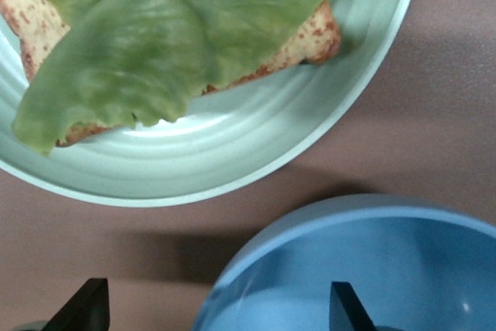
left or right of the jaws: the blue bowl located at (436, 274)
Right.
